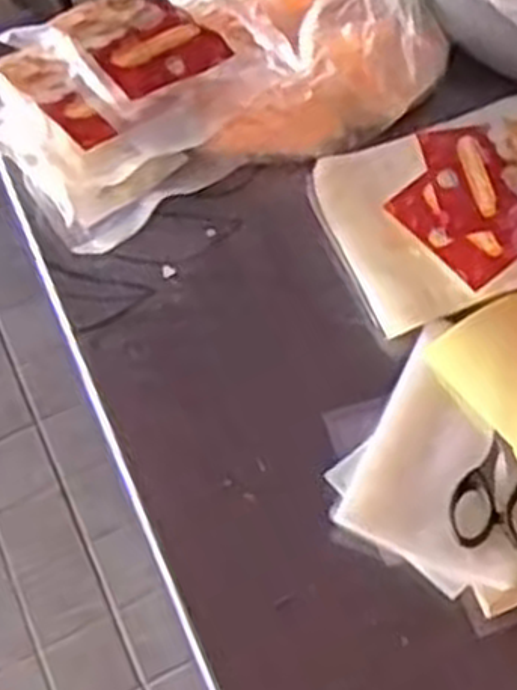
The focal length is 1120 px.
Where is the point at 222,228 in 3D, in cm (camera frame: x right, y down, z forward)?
(-2.6, -8.6, 82.2)

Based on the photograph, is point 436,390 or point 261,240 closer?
point 436,390

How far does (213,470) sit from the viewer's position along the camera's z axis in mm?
719

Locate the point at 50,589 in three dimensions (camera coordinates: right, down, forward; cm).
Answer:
(-25.9, 30.5, 146.0)

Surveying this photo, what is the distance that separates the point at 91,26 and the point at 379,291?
293 millimetres

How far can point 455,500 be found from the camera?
0.696 metres

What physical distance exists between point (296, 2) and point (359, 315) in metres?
0.261

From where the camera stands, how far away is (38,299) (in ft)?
5.465

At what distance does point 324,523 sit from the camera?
2.299 ft

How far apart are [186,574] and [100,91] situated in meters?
0.346

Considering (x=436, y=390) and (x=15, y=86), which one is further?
(x=15, y=86)

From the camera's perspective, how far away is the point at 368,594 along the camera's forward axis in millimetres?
683

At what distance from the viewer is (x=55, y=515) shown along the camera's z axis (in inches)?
59.61

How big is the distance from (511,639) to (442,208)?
30.0cm

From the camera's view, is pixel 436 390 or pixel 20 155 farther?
pixel 20 155

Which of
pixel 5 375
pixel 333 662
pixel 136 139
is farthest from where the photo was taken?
pixel 5 375

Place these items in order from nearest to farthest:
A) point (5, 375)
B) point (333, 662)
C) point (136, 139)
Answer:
point (333, 662)
point (136, 139)
point (5, 375)

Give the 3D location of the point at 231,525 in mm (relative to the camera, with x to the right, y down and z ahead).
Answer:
(-16, 110, 704)

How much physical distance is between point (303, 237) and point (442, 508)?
228mm

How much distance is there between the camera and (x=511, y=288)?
0.770 metres

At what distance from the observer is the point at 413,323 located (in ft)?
2.513

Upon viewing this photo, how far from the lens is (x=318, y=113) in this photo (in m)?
0.841

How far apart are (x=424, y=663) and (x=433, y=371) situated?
183mm
